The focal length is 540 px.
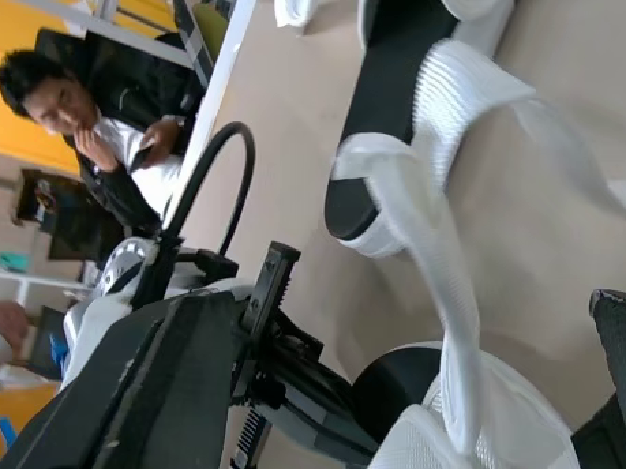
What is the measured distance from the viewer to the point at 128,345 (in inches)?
2.85

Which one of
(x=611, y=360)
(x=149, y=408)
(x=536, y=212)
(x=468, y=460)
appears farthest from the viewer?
(x=536, y=212)

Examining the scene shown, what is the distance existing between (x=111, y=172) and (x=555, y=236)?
1.50 m

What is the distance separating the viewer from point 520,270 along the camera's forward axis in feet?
0.67

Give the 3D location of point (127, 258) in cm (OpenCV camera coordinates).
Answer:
(-9.0, 1.2, 27.1)

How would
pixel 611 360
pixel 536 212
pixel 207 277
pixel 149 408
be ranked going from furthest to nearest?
pixel 207 277
pixel 536 212
pixel 611 360
pixel 149 408

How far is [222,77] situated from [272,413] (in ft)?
1.81

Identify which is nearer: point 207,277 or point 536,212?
point 536,212

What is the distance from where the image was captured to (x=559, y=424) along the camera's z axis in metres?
0.14

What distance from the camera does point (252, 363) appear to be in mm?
237

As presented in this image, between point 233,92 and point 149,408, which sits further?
point 233,92

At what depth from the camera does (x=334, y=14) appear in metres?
0.43

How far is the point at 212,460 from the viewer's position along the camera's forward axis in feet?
0.25

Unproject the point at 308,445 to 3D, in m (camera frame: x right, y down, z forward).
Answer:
(-0.002, 0.087, 0.220)

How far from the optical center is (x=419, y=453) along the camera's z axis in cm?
15.6

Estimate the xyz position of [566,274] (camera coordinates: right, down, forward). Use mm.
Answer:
(91, 14, 184)

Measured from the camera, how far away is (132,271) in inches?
10.22

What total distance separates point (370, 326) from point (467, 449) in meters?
0.15

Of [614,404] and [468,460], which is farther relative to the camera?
[468,460]

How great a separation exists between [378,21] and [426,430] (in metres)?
0.22

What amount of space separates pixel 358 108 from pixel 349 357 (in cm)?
13.5

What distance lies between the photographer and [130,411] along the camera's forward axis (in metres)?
0.06

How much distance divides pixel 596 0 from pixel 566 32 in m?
0.01
